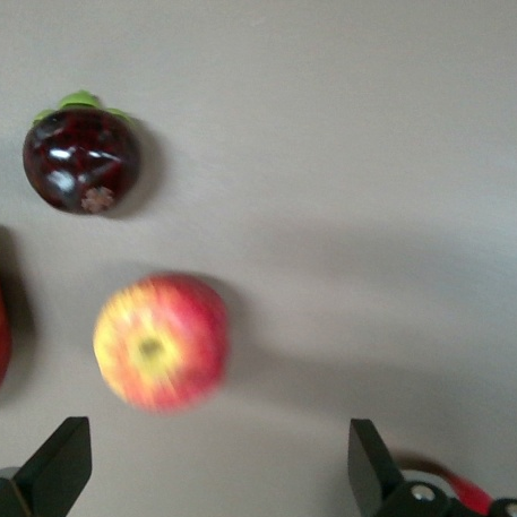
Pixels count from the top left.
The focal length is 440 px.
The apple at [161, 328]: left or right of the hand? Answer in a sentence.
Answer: The apple at [161, 328] lies to the gripper's left.
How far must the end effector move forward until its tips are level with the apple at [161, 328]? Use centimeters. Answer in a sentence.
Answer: Looking down the gripper's axis, the fingertips are behind the apple at [161, 328] by 5.3 centimeters.
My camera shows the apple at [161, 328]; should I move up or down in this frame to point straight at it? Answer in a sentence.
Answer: To be aimed dead at the apple at [161, 328], I should move in my camera view up.
